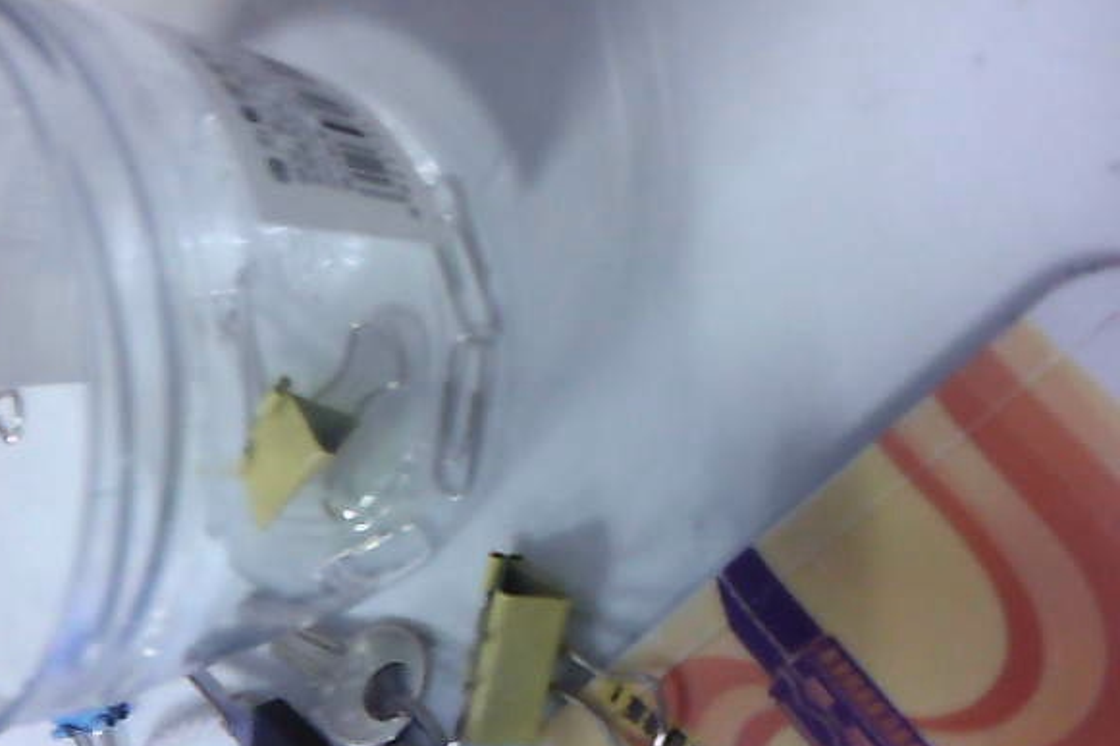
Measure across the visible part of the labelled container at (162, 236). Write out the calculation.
Real size ≈ 8.1 cm
Edges: (191, 41), (191, 666)
Size in the image = 666 - 41 = 625 px
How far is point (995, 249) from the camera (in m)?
0.10
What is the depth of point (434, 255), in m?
0.15
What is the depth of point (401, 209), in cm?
12.7
